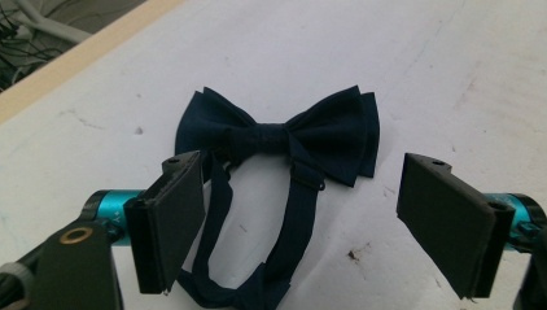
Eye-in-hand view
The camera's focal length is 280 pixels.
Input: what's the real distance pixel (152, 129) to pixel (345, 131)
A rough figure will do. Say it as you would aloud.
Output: Thirteen centimetres.
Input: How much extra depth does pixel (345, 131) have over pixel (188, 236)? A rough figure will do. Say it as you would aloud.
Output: Seven centimetres.
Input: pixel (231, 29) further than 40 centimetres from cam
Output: No.
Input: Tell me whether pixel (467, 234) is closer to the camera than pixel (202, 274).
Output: Yes.
